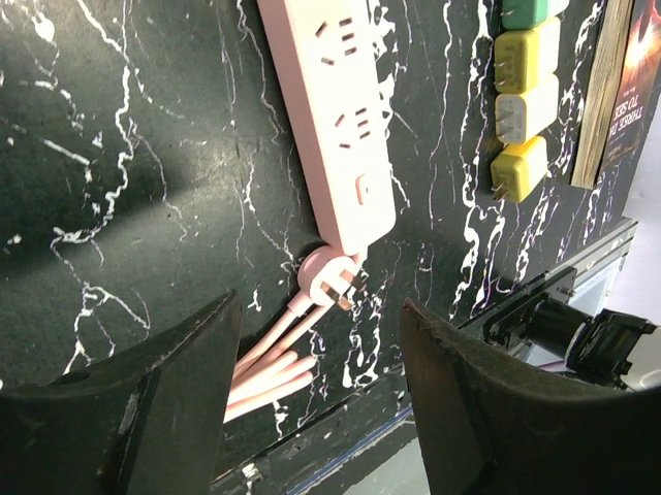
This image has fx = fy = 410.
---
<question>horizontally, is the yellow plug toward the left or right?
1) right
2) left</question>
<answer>1)</answer>
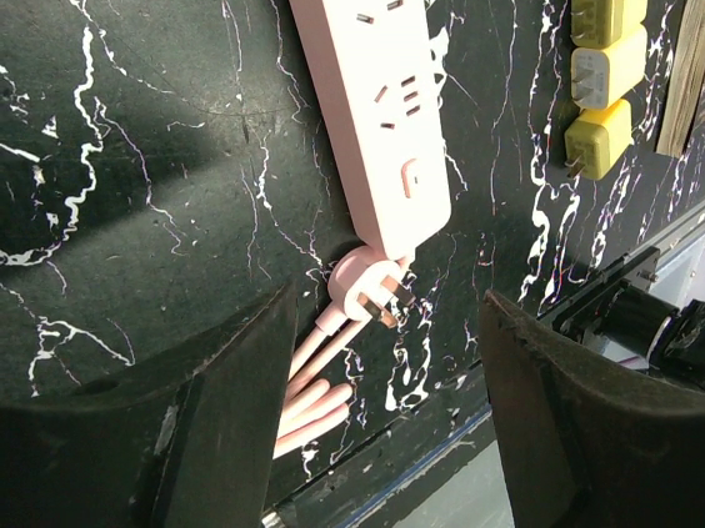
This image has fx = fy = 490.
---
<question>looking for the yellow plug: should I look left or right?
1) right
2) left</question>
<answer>1)</answer>
